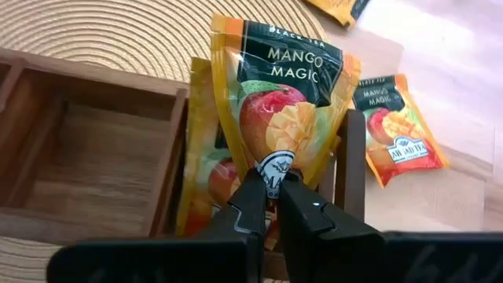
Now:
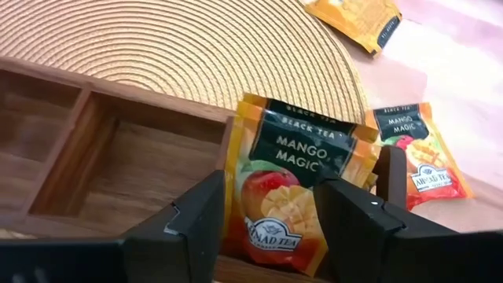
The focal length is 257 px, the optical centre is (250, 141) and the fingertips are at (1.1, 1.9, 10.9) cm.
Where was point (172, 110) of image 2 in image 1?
[117, 85]
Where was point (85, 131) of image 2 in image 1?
[21, 112]
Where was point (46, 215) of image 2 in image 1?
out of view
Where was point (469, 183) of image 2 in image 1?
[445, 153]
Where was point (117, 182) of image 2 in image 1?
[69, 169]
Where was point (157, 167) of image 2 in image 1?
[112, 151]
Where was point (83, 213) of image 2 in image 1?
[31, 203]
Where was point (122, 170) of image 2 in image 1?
[73, 155]
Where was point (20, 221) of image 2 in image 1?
out of view
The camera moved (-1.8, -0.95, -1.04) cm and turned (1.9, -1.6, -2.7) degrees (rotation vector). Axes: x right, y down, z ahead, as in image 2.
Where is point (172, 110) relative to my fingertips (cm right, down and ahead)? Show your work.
Same point in image 1: (117, 85)
Lens distortion: small
With the camera's turn undone = (117, 85) rotated by (-1.9, 1.6, 2.7) degrees = (129, 89)
Shift in x = 129 − 172 = -43 px
Pixels from centre = 129 − 250 = -121 px
Depth = (focal length × move right − pixels from centre × move ahead) ÷ shift = (257 × (-1.8) − (-121) × (-1.04)) ÷ (-43) = (-462.6 − 125.84) ÷ (-43) = -588.44 ÷ (-43) = 13.7 cm
Right of the camera = (x − centre x) × depth ÷ focal length = (172 − 250) × 13.7 ÷ 257 = -4.2 cm
Down from the camera = (y − centre y) × depth ÷ focal length = (110 − 141) × 13.7 ÷ 257 = -1.7 cm
Offset = (right, down, depth) − fingertips = (-4.2, -1.7, 13.7) − (1.1, 1.9, 10.9) = (-5.3, -3.6, 2.8) cm
Is that point where the fingertips would close? no
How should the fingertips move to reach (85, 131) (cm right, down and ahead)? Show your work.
Same point in image 1: (21, 112)
Lens distortion: small
With the camera's turn undone = (21, 112) rotated by (-1.9, 1.6, 2.7) degrees = (36, 111)
Shift in x = 36 − 85 = -49 px
Pixels from centre = 36 − 250 = -214 px
Depth = (focal length × move right − pixels from centre × move ahead) ÷ shift = (257 × (-1.8) − (-214) × (-1.04)) ÷ (-49) = (-462.6 − 222.56) ÷ (-49) = -685.16 ÷ (-49) = 14.0 cm
Right of the camera = (x − centre x) × depth ÷ focal length = (85 − 250) × 14.0 ÷ 257 = -9.0 cm
Down from the camera = (y − centre y) × depth ÷ focal length = (131 − 141) × 14.0 ÷ 257 = -0.5 cm
Offset = (right, down, depth) − fingertips = (-9.0, -0.5, 14.0) − (1.1, 1.9, 10.9) = (-10.1, -2.4, 3.1) cm
Is that point where the fingertips would close? no
